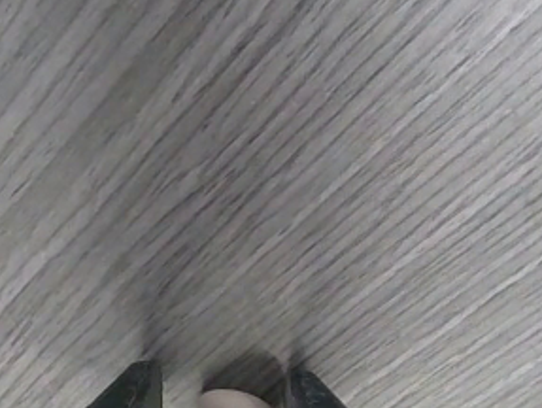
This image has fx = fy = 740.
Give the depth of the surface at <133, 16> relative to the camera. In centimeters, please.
The surface at <133, 16> sits about 11.7 centimeters away.

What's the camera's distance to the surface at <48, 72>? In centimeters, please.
About 12.2 centimeters from the camera.

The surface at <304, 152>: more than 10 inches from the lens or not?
Nope

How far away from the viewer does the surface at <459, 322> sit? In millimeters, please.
I'd estimate 138 millimeters.

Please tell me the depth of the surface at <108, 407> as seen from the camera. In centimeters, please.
The camera is 11.3 centimeters from the surface at <108, 407>.

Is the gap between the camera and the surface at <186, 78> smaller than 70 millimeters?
Nope

